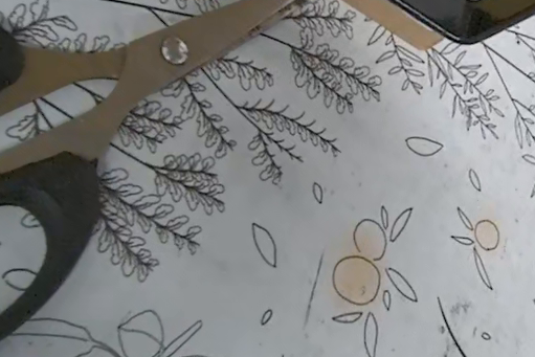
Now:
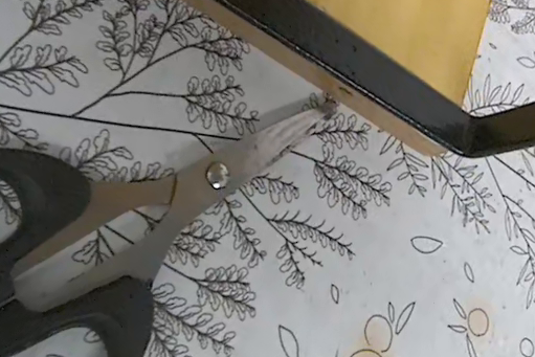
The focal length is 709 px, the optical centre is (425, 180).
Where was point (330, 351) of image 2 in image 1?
[313, 255]
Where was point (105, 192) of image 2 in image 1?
[41, 59]
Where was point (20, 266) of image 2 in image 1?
out of view
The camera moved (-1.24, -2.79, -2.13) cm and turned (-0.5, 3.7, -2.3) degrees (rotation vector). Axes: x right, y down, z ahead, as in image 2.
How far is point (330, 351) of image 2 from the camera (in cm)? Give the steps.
Match in image 1: (313, 255)
Lens distortion: small, but non-square pixels can throw off triangulation
Depth: about 18.4 cm
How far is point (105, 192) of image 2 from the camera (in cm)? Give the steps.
Match in image 1: (41, 59)
Lens distortion: small, but non-square pixels can throw off triangulation
Depth: about 15.2 cm
